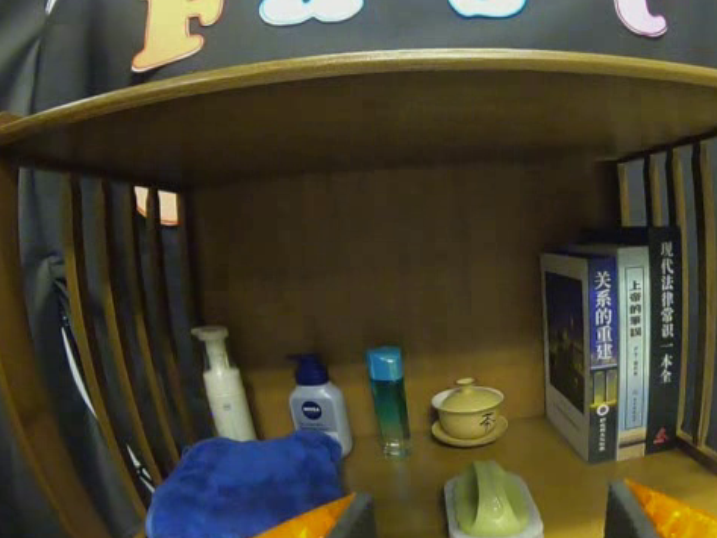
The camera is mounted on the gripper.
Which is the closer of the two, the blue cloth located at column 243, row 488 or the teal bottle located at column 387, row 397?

the blue cloth

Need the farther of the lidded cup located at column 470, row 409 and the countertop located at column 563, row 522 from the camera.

the lidded cup

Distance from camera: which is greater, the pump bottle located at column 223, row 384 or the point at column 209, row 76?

the pump bottle located at column 223, row 384

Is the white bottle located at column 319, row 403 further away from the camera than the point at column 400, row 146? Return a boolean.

true

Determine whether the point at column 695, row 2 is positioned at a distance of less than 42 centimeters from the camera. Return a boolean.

false

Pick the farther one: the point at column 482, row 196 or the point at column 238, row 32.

the point at column 238, row 32

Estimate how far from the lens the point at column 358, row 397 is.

61.4 centimeters

